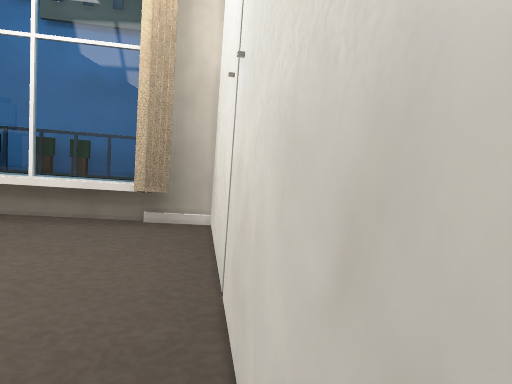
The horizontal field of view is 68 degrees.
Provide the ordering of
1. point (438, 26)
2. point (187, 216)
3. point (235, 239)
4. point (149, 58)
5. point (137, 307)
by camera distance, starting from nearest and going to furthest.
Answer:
point (438, 26)
point (235, 239)
point (137, 307)
point (149, 58)
point (187, 216)

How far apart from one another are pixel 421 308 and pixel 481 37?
16.8 centimetres

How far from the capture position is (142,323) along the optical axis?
4.785ft

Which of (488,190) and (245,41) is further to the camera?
(245,41)

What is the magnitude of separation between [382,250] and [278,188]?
404mm

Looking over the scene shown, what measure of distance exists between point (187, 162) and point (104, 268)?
151.9cm

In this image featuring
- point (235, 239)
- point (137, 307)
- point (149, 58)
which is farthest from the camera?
point (149, 58)

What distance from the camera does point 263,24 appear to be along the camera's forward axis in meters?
1.004

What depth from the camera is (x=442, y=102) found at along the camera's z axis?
240 millimetres

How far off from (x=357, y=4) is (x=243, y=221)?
839mm

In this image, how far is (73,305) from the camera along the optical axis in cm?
156.8

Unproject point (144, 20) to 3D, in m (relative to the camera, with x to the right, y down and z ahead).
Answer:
(-0.873, -1.343, 2.952)

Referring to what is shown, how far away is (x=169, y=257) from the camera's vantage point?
234.7 cm

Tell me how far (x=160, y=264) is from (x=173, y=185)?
4.291ft

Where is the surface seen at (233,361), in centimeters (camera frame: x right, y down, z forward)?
(-7.1, 53.7, 119.5)

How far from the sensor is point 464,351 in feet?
0.681

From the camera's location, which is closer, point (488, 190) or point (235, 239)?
point (488, 190)

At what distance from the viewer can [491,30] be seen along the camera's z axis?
0.664ft

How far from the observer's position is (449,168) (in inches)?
9.02

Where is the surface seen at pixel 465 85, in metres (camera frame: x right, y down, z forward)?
(0.122, -0.062, 0.220)

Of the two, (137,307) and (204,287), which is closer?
(137,307)

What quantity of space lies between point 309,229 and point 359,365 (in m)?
0.197

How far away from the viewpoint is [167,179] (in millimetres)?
3119
